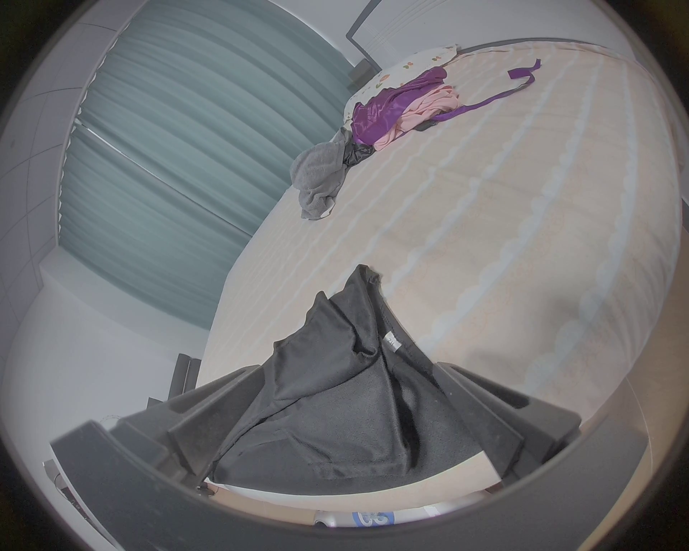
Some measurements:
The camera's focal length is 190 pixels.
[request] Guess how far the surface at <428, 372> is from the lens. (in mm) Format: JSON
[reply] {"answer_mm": 127}
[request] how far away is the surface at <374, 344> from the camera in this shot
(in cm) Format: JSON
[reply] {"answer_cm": 16.1}
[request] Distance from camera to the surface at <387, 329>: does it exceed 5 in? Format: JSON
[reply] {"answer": true}
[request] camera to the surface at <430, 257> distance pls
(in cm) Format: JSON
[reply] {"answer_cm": 18.0}
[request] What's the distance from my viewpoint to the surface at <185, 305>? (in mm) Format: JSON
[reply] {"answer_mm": 1859}
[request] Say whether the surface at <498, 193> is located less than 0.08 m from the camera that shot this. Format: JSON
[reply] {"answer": false}
